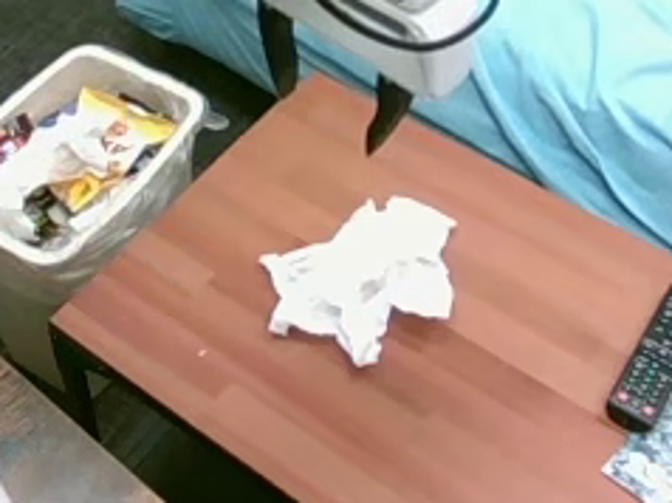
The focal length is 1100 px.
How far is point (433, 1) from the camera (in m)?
0.666
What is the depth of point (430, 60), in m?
0.685
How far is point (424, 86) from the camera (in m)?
0.708
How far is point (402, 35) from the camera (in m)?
0.698
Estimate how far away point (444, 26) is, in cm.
67.0
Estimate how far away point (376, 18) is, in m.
0.707
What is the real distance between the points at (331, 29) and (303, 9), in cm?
2.6
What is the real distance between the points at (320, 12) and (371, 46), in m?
0.045
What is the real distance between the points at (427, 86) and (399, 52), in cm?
2.8
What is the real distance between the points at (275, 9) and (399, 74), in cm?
11.8
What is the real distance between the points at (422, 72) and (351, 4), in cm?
6.4
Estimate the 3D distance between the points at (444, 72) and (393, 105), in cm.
8.1
